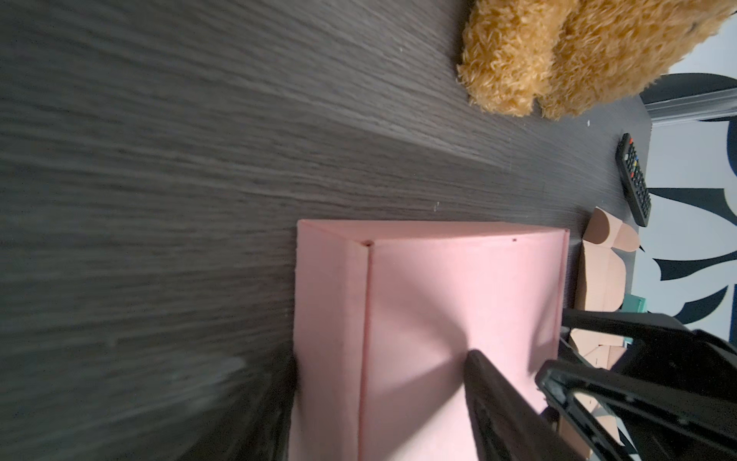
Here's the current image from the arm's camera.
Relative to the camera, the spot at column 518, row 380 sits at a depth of 12.5 centimetres.
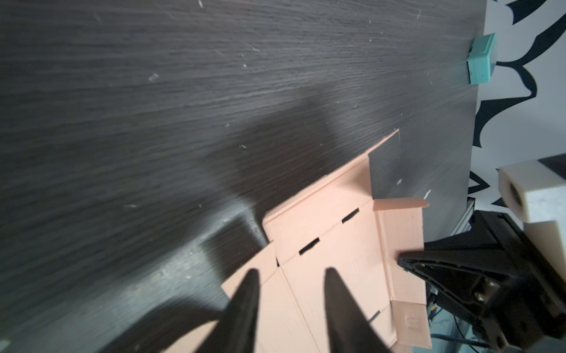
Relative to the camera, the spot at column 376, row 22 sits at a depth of 18.6 centimetres.
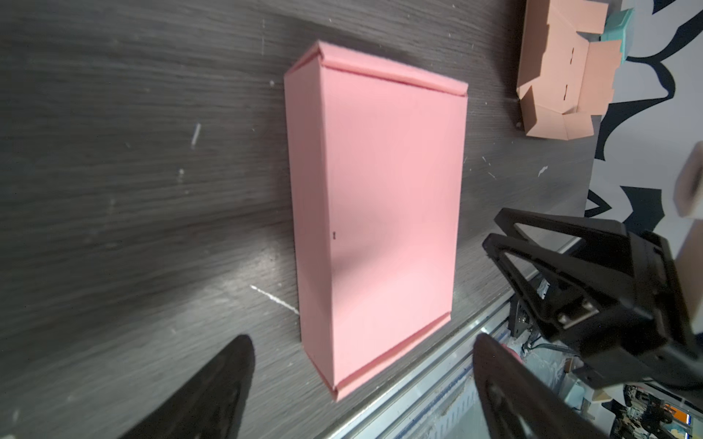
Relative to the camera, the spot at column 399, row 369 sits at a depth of 23.0 centimetres.
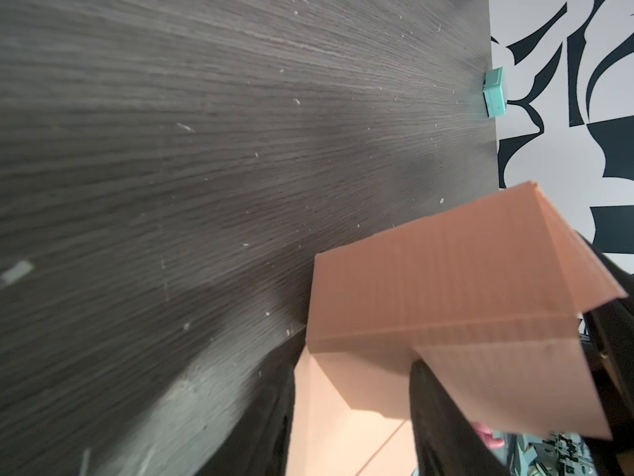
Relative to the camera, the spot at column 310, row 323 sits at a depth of 13.6 centimetres.
